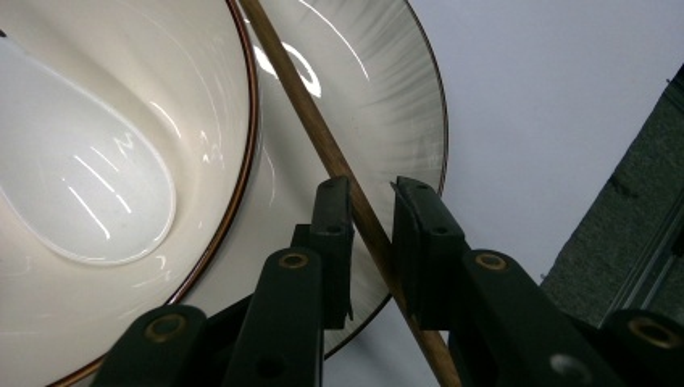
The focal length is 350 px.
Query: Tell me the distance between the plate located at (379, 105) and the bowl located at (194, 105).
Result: 68 millimeters.
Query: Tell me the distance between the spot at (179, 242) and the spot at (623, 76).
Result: 216 millimeters.
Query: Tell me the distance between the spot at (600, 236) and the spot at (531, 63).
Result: 894 millimeters.
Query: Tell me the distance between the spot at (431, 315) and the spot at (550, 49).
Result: 157 millimeters.
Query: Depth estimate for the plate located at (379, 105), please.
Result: 138 millimeters.
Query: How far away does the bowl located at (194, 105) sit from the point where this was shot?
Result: 120 millimeters.
